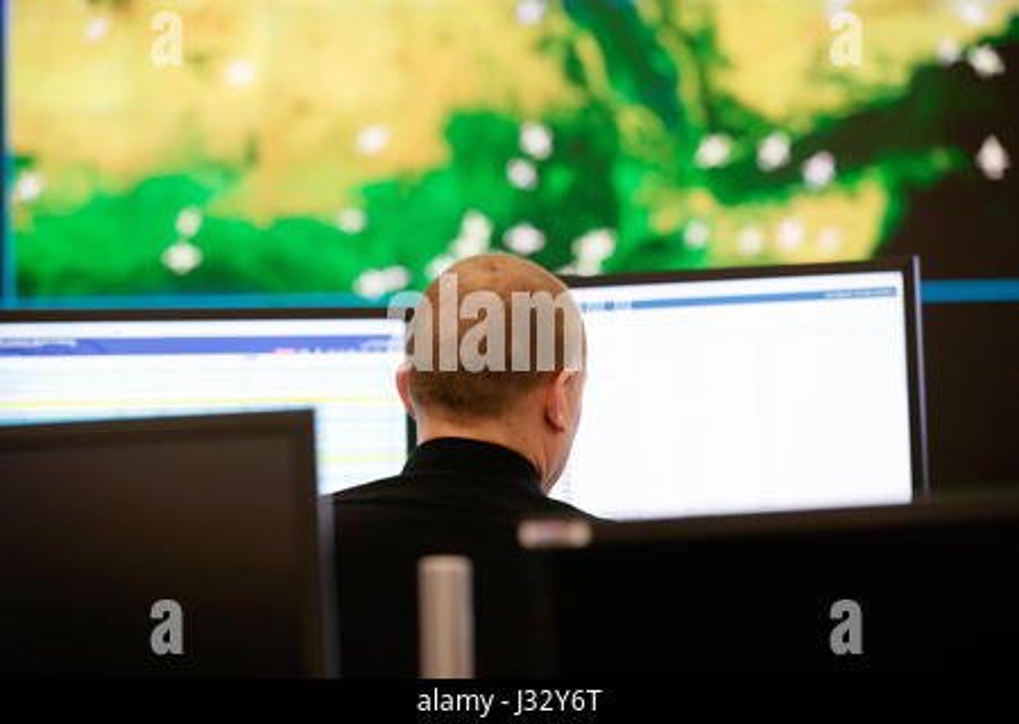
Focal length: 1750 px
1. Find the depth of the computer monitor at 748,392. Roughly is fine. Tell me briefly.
Maybe 2.0 meters.
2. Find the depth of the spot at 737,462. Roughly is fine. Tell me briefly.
Maybe 2.0 meters.
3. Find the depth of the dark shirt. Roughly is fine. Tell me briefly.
Maybe 1.6 meters.
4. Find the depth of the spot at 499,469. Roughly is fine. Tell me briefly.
Maybe 1.7 meters.
